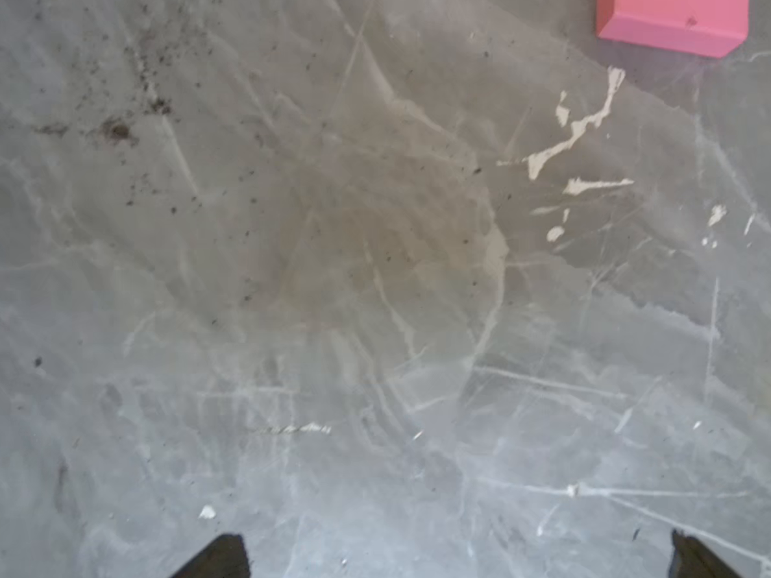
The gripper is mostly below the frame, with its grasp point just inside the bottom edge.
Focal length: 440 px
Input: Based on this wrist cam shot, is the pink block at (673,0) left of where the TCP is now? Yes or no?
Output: no
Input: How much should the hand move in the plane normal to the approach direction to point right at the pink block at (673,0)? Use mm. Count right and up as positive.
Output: 89, 114
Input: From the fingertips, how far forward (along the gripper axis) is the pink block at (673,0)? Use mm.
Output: 144
